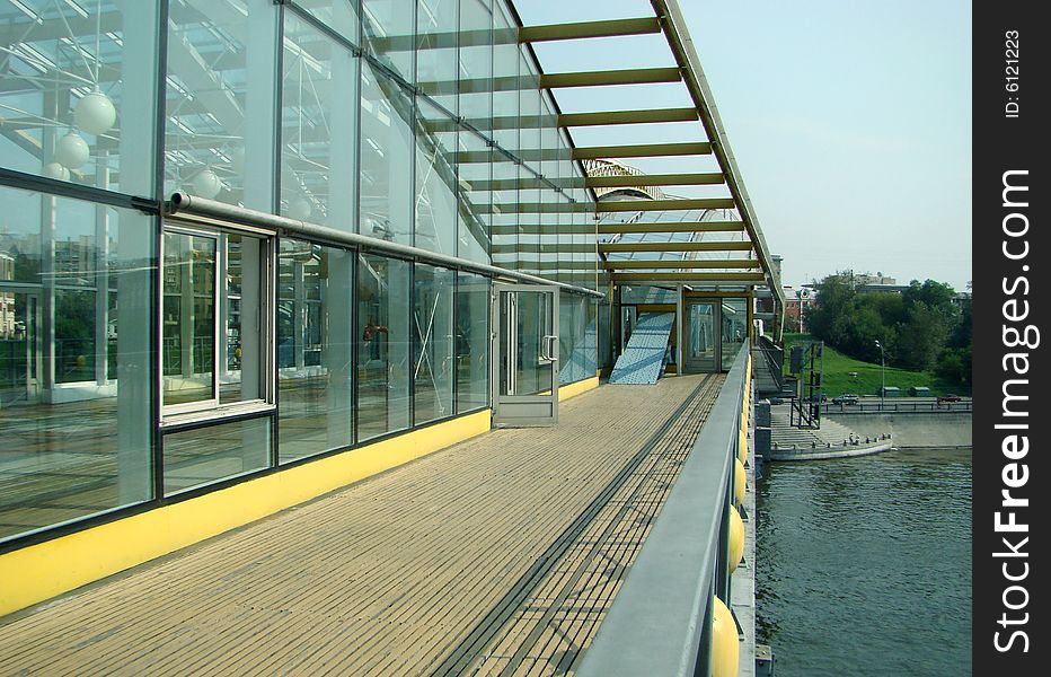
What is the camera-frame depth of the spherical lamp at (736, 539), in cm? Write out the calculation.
Edge pixels: (733, 506), (732, 572)
Real size across the view ≈ 35.2 cm
Size in the image = √((733 − 732)² + (572 − 506)²) = 66 px
Focal length ≈ 880 px
Distance from the camera = focal length × real size / size in the image = 880 × 35.2 / 66 = 469.3 cm
